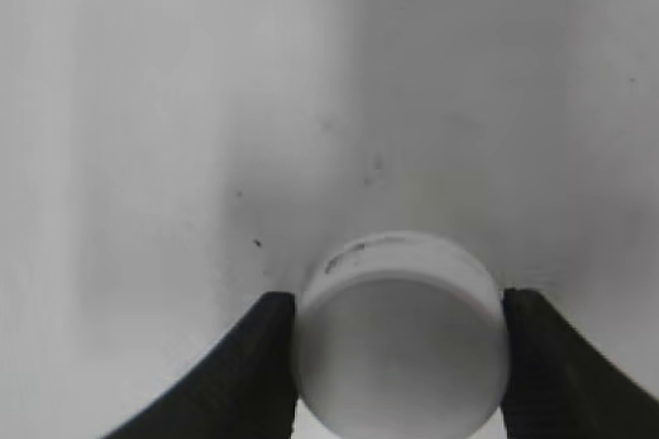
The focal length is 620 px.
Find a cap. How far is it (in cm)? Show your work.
Position in the image: (402, 343)
Endpoints: (294, 343), (506, 343)
Apparent span = 506 - 294 = 212 px
Real span ~ 3.6 cm
Depth = focal length * real span / apparent span = 620 * 3.6 / 212 = 10.5 cm
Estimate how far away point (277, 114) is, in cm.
11.8
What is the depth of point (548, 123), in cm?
11.6
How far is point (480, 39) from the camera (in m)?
0.114
